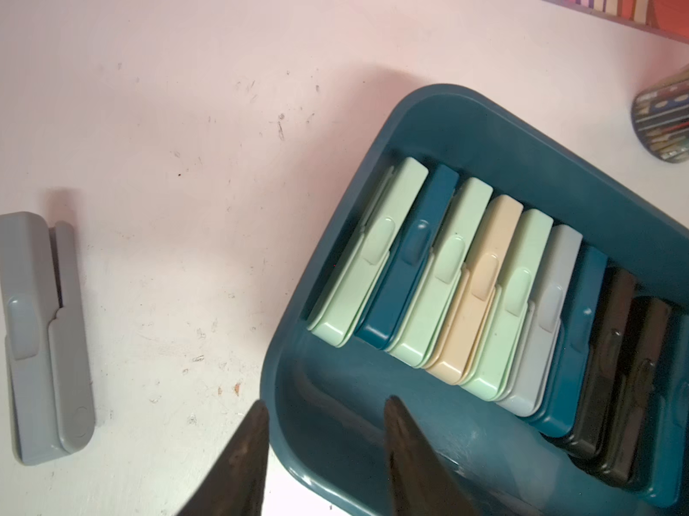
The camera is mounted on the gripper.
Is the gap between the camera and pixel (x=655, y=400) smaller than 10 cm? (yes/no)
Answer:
No.
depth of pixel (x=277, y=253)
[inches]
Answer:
8.9 in.
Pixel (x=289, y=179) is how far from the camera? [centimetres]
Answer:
23.6 cm.
